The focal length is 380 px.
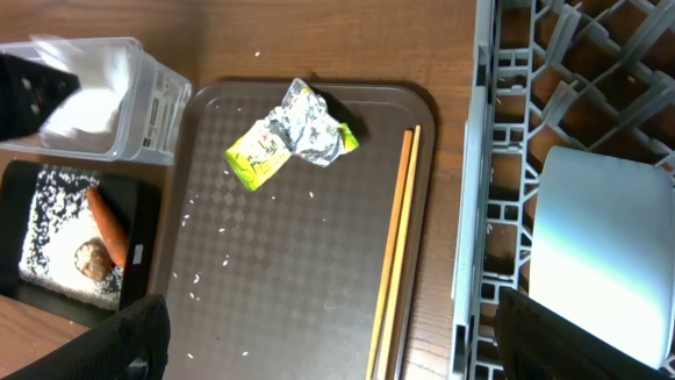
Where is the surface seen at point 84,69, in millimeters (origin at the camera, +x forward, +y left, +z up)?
(459, 317, 151)

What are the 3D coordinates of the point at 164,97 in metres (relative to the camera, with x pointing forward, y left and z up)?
(0.427, 0.199, 0.107)

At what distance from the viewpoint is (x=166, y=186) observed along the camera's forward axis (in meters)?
0.470

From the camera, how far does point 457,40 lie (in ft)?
1.198

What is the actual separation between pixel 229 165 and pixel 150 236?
5.41 inches

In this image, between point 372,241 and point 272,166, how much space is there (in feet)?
0.452

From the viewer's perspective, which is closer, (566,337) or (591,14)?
(566,337)

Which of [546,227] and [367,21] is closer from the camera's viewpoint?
[546,227]

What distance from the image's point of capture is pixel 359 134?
0.386 meters

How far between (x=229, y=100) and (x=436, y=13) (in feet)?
0.819

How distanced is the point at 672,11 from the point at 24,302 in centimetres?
75.3

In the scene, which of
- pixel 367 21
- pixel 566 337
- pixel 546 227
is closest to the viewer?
pixel 566 337

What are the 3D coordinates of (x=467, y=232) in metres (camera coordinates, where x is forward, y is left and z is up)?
(0.248, -0.085, -0.028)

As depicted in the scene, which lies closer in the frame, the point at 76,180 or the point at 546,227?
the point at 546,227

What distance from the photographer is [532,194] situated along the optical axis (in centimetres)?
31.3

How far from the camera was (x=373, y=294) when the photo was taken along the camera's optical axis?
0.364m

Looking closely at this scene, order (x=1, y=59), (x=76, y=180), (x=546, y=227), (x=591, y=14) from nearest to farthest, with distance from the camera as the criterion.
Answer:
(x=546, y=227)
(x=1, y=59)
(x=591, y=14)
(x=76, y=180)

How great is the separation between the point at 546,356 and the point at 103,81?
1.712 ft

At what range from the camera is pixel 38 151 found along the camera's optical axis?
0.418 m

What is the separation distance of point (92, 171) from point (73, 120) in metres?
0.080

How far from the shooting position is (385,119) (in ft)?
1.244

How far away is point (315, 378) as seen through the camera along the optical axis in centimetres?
37.5

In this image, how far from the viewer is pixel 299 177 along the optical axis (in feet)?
1.329
